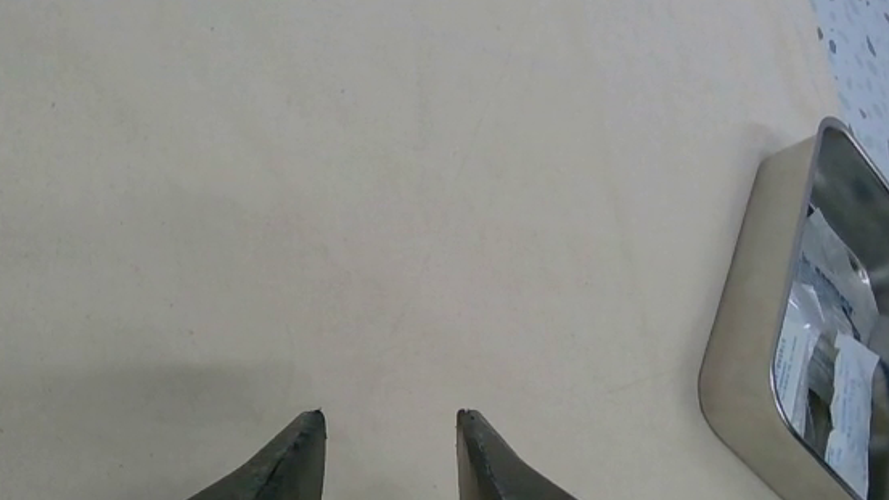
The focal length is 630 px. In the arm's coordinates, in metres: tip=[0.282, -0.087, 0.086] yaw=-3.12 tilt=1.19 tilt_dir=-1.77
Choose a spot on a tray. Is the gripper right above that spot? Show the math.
Tray: pixel (738, 359)
Spot straight below the gripper: (289, 443)
Offset right in the picture: about 0.227 m
Offset up in the picture: about 0.052 m
Picture right, in the arm's axes = (cos(yaw), sin(yaw)) = (cos(-3.12), sin(-3.12)) = (-1.000, -0.022)
Picture up, in the arm's axes = (-sin(yaw), cos(yaw)) = (0.022, -1.000)
Move = offset right * picture right + offset up * picture up = 0.227 * (-1.000, -0.022) + 0.052 * (0.022, -1.000) = (-0.226, -0.057) m
New position = tip + move = (0.282, -0.087) + (-0.226, -0.057) = (0.056, -0.144) m
Distance to move = sqrt((-0.226)^2 + (-0.057)^2) = 0.233 m
Lined up (within 0.02 m)? 0.233 >= 0.02, so no
